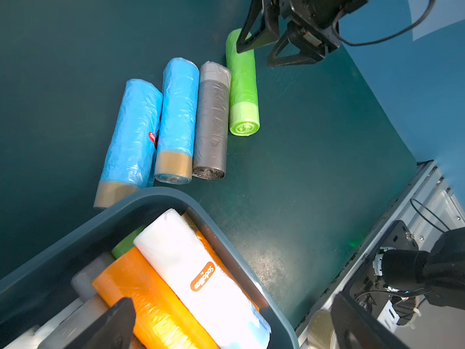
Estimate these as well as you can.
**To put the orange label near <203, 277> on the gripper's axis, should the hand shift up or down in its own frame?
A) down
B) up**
A

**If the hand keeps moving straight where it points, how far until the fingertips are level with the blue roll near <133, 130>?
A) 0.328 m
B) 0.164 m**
B

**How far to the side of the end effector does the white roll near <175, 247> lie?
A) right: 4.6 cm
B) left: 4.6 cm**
B

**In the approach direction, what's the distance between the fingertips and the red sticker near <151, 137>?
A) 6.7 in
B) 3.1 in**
A

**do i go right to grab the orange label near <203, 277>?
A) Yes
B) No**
B

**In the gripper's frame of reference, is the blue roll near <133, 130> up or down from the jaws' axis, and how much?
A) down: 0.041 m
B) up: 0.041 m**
B

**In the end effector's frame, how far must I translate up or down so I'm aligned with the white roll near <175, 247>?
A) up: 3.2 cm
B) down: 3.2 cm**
B

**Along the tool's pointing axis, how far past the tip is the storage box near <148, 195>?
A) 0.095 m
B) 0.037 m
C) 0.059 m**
A

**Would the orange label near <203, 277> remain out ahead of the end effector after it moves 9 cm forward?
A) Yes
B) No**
B

